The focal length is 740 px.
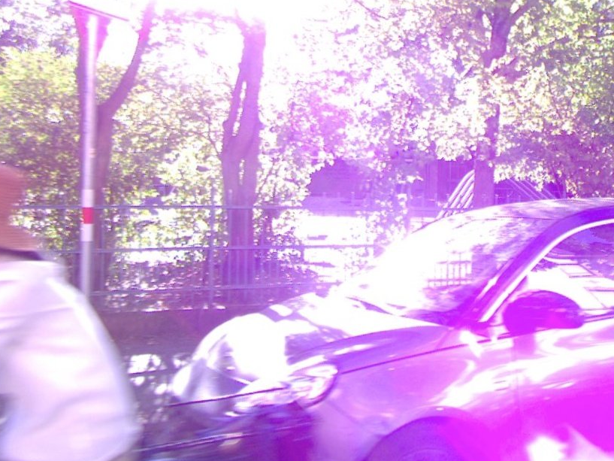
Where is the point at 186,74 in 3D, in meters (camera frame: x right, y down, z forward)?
(-1.54, -1.93, 9.70)

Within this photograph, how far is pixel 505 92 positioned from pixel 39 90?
5.21m

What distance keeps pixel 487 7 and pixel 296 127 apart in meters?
2.96

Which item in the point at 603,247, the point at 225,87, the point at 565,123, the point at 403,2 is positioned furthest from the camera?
the point at 225,87

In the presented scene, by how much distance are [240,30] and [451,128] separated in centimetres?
276

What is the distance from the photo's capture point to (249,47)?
7.58 m

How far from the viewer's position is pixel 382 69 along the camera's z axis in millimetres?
10003

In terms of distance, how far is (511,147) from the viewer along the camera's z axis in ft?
27.6

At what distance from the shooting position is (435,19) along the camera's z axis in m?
8.16

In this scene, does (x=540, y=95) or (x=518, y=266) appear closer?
(x=518, y=266)

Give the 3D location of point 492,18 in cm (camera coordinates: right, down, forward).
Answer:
(237, -259, 909)

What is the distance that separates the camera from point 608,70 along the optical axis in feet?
28.4

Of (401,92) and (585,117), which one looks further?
(585,117)

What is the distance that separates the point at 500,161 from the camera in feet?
33.5

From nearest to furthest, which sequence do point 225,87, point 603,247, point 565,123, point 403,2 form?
point 603,247 < point 403,2 < point 565,123 < point 225,87

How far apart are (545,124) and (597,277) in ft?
19.7

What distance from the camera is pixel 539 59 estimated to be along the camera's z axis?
8.32 metres

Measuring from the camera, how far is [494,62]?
914cm

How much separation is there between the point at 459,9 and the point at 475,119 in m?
1.19

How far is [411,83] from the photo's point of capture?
27.3 ft

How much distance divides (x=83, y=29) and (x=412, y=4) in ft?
13.4

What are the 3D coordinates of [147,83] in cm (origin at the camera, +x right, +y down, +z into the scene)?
(-185, -168, 893)

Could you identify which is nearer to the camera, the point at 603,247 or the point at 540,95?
the point at 603,247
